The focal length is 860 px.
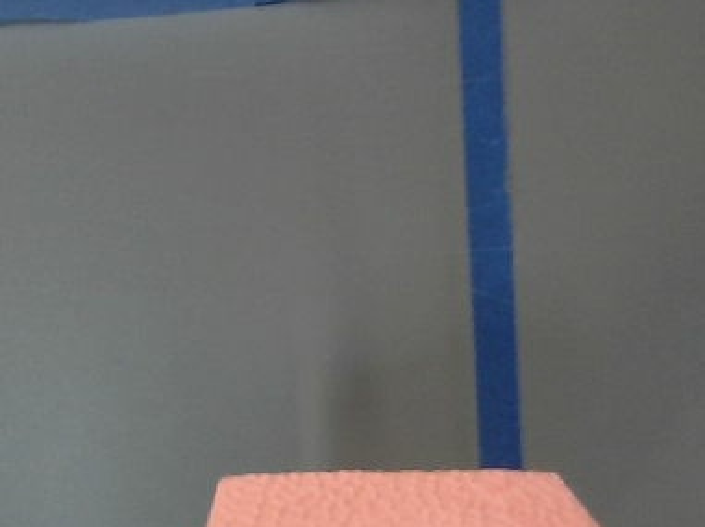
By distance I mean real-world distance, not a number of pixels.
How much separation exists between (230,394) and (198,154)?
0.184 ft

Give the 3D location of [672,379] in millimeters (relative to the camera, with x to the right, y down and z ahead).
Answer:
(73, 27, 195)

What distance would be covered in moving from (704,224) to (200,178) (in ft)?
0.374

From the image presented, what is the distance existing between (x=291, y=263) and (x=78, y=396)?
60 millimetres

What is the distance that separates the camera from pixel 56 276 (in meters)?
0.198

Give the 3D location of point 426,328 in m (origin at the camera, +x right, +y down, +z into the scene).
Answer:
(0.017, 0.015, 0.196)

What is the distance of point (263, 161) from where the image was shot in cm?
19.6

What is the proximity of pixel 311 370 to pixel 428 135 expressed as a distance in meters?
0.060

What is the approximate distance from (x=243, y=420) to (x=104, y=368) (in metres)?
0.035

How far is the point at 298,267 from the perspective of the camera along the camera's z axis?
19.6 centimetres

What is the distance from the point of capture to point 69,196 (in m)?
0.198

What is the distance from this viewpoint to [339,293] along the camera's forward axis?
0.196 meters

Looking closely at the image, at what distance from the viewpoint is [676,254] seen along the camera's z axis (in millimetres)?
194

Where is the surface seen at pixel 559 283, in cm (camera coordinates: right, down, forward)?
(4.7, 0.5, 19.5)

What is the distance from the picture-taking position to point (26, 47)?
0.646ft

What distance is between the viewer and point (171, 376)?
0.199 meters

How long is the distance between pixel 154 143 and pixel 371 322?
64 millimetres

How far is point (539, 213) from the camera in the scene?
0.637 ft
